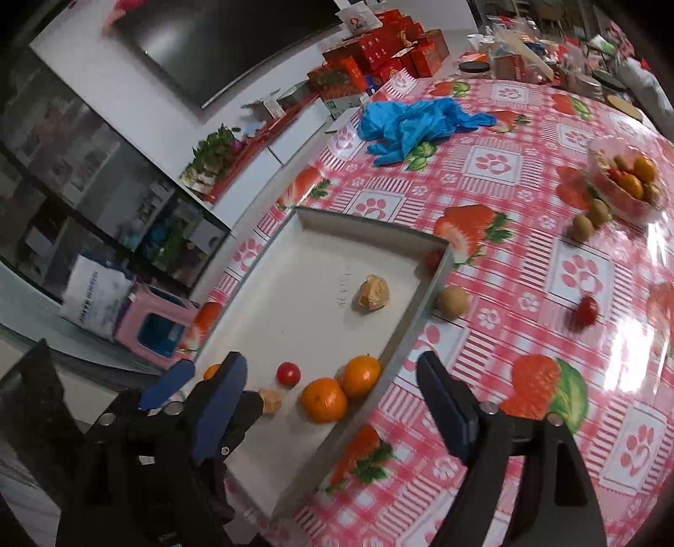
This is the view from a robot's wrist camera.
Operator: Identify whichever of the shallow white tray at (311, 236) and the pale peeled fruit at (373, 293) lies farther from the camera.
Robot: shallow white tray
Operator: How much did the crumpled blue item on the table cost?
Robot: The photo doesn't show its price, so I can't tell.
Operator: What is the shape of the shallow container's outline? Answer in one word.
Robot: Rectangular
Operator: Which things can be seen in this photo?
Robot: A shallow tray with fruit, a patterned tablecloth, a blue cloth, a bowl of fruit, red boxes, a dark screen, a leafy plant and black gripper jaws are in view.
